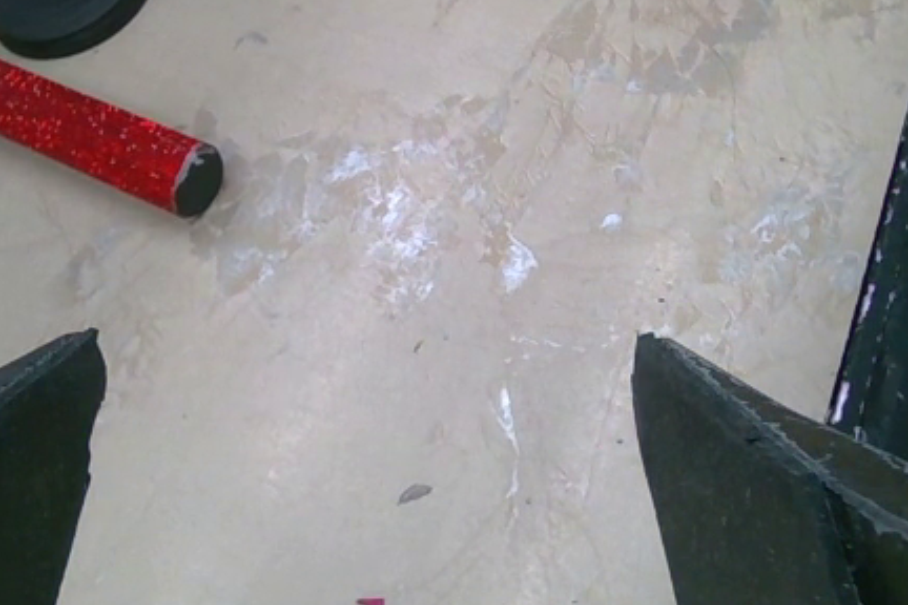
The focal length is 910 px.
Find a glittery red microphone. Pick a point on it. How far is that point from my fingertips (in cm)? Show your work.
Where the fingertips would meet: pixel (366, 354), depth: about 14.8 cm
Glittery red microphone: pixel (125, 150), depth: about 44.6 cm
Ahead = object depth - fingertip depth = 44.6 - 14.8 = 29.8 cm
Right of the fingertips: about -13.6 cm
Down from the fingertips: about -5.2 cm
Total distance = sqrt(ahead^2 + right^2 + down^2) = sqrt(29.8^2 + (-13.6)^2 + (-5.2)^2) = 33.2 cm
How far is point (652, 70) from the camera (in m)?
0.452
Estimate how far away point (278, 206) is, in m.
0.454
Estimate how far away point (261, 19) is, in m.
0.519
